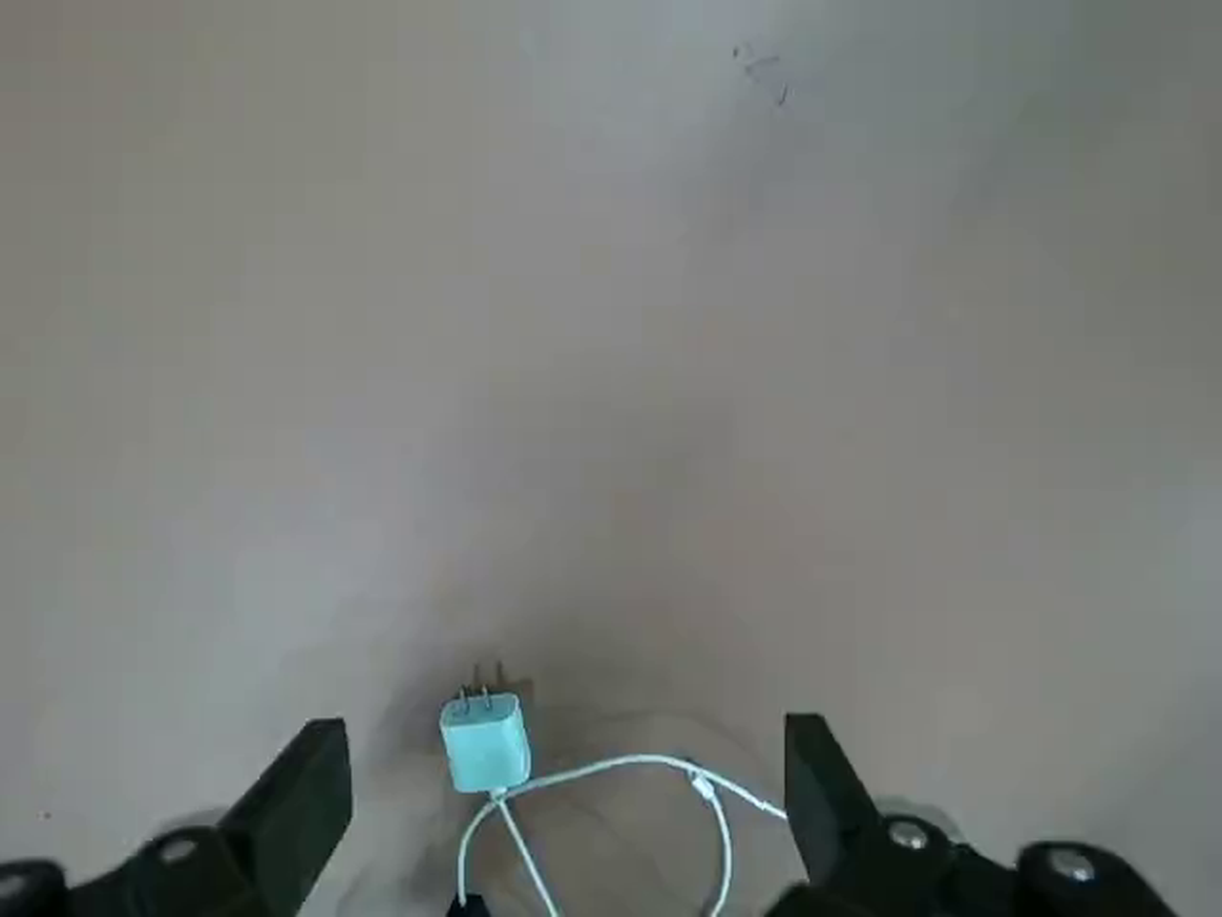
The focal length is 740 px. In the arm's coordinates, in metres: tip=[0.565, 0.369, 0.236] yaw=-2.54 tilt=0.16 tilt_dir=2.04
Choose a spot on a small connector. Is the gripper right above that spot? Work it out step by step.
Small connector: pixel (485, 740)
Spot straight below the gripper: (607, 445)
Gap right in the image ~ -0.067 m
Gap up in the image ~ -0.156 m
Image right, in the arm's axes = (cos(yaw), sin(yaw)) = (cos(-2.54), sin(-2.54)) = (-0.824, -0.566)
Image up, in the arm's axes = (-sin(yaw), cos(yaw)) = (0.566, -0.824)
Move = gap right * image right + gap up * image up = -0.067 * (-0.824, -0.566) + (-0.156) * (0.566, -0.824) = (-0.033, 0.166) m
New position = tip + move = (0.565, 0.369) + (-0.033, 0.166) = (0.532, 0.535) m
Distance to move = sqrt((-0.033)**2 + 0.166**2) = 0.169 m
Lined up (within 0.02 m)? 0.169 >= 0.02, so no
